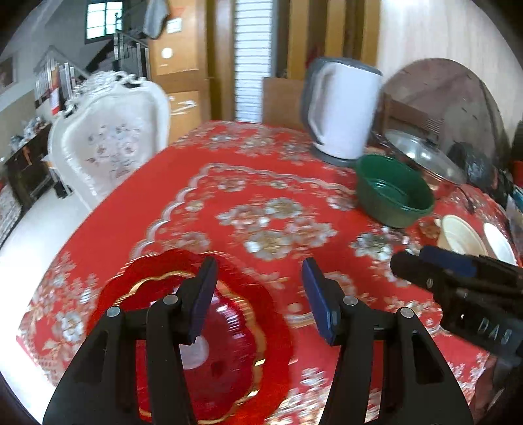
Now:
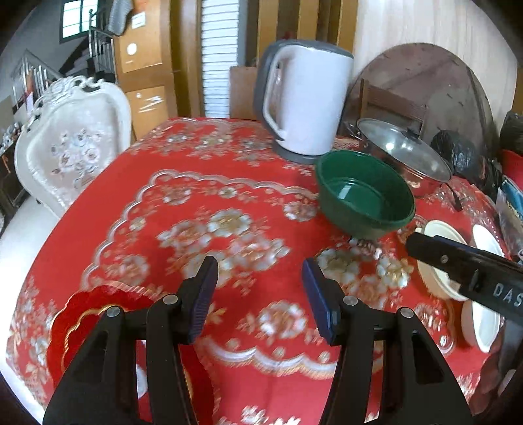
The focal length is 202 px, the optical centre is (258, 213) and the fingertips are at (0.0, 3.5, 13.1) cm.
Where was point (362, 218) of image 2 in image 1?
[395, 206]
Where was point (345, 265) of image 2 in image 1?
[381, 247]
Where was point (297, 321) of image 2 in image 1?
[349, 288]
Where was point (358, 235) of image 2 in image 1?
[390, 224]
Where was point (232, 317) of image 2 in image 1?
[293, 285]
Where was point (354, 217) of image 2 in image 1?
[388, 205]
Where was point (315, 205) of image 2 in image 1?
[353, 199]
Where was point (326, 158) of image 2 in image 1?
[362, 161]
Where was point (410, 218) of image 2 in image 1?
[431, 210]
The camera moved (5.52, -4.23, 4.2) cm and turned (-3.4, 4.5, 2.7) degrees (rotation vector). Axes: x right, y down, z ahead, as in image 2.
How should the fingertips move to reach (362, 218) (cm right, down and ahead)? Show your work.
Match in image 1: (395, 206)
Lens distortion: too large to triangulate
Depth by eye ≈ 22.6 cm
Right of the camera ≈ 12.7 cm
Down from the camera ≈ 0.5 cm
Offset = (right, down, depth) - fingertips = (12.7, 0.5, 22.6) - (0.0, 3.5, 13.1) = (12.7, -3.0, 9.5) cm
Between the fingers? no
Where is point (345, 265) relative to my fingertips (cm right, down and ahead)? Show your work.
Match in image 1: (381, 247)
Lens distortion: noticeable, but triangulation still works here
Corrected for the turn = (381, 247) rotated by (3.4, -4.5, -2.7) degrees = (361, 228)
Disparity in y = 228 - 265 = -37 px
Pixels from centre = 228 - 213 = 15 px
Depth = (focal length * move down - pixels from centre * move ahead) / disparity = (202 * (-4.23) - 15 * 4.2) / (-37) = (-854.46 - 63) / (-37) = -917.46 / (-37) = 24.8 cm
Right of the camera ≈ 11.7 cm
Down from the camera ≈ 7.0 cm
Offset = (right, down, depth) - fingertips = (11.7, 7.0, 24.8) - (0.0, 3.5, 13.1) = (11.7, 3.5, 11.7) cm
Between the fingers? no
